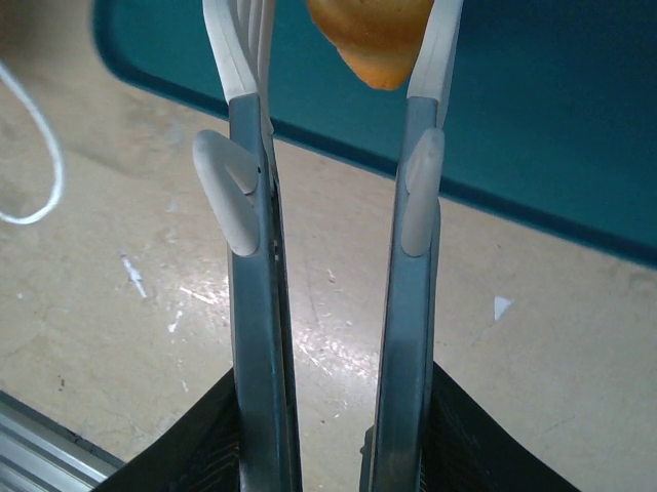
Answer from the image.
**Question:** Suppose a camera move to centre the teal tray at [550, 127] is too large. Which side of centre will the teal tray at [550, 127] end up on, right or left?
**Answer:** left

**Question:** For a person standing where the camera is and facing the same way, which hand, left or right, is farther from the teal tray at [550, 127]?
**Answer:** left

